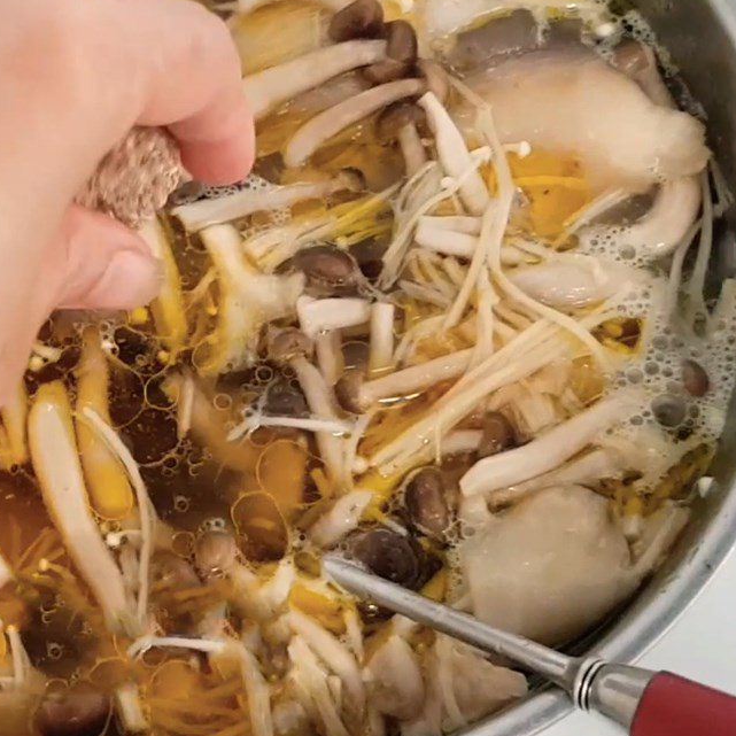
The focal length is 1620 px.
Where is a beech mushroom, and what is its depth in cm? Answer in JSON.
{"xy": [74, 501], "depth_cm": 45.4}
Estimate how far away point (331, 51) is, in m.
0.51
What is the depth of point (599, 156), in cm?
49.7
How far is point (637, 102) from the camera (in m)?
0.50
